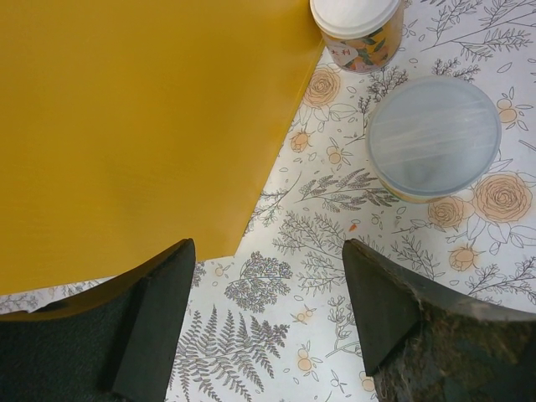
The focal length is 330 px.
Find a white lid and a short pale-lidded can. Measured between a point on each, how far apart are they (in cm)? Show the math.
White lid: at (343, 18), depth ≈ 23.4 cm
Short pale-lidded can: at (362, 29), depth ≈ 23.1 cm
Offset in the image plane ≈ 1.6 cm
Depth offset = 23.4 − 23.1 = 0.3 cm
Total distance = √(offset in the image plane² + depth offset²) = √(1.6² + 0.3²) = 1.6 cm
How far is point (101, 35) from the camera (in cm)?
12.8
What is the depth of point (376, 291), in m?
0.105
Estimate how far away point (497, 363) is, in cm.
5.4
